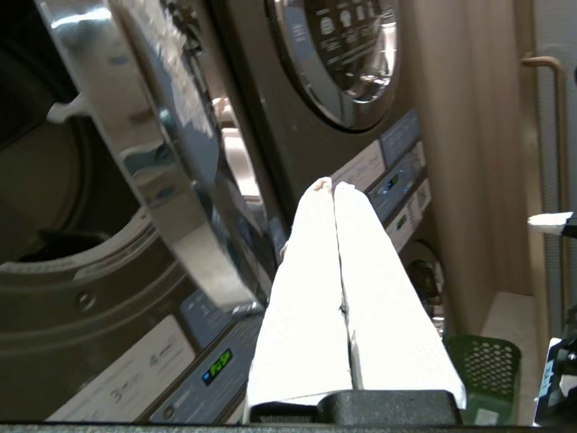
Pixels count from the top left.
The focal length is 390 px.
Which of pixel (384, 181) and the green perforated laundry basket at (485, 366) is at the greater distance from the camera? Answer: The green perforated laundry basket at (485, 366) sits farther back.
